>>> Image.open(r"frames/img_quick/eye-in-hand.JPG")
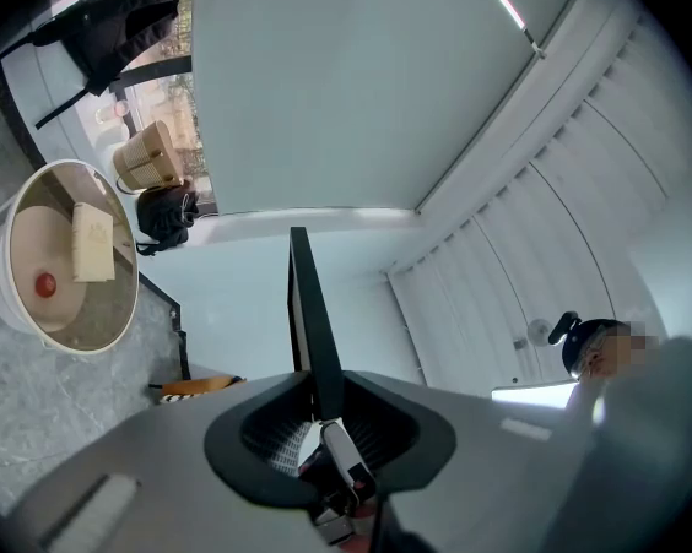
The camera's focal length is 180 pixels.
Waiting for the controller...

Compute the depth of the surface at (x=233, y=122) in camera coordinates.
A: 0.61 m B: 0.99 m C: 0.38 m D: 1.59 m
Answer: A
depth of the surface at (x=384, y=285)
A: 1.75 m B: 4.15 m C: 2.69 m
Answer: C
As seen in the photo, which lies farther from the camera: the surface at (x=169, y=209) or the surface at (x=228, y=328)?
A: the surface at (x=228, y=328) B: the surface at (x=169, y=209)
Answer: A
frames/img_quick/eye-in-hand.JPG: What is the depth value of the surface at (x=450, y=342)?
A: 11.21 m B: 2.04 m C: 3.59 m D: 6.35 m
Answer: B
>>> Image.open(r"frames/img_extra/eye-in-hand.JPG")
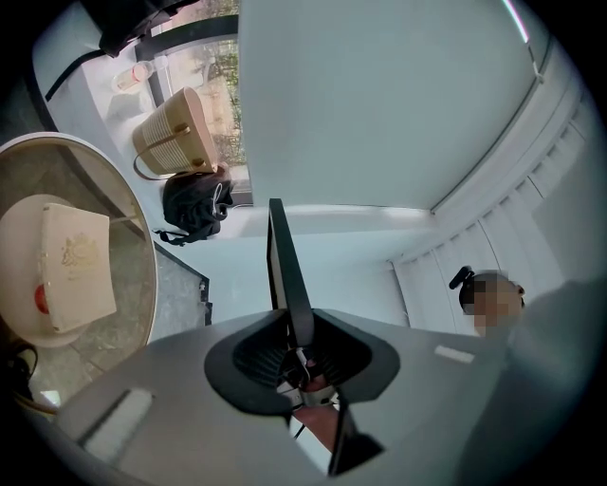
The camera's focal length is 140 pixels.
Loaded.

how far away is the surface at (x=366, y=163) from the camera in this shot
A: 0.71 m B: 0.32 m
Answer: A
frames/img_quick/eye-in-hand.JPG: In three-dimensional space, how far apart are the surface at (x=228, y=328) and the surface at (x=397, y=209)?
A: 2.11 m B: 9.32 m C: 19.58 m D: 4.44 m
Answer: A
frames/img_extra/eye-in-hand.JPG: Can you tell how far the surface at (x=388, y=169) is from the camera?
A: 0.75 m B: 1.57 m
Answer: A
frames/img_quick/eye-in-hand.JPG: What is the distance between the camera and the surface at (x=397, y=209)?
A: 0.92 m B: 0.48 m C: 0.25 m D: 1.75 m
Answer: D
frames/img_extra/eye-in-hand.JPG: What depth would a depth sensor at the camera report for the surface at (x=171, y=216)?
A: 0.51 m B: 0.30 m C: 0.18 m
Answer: A
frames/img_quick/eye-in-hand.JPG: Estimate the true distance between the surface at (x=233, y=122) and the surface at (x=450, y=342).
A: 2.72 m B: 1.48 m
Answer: A
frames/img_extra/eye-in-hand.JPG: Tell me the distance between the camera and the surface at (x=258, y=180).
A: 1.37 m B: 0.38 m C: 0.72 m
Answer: C
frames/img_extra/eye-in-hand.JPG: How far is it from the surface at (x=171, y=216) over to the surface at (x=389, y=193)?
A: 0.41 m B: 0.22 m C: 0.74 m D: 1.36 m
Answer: D
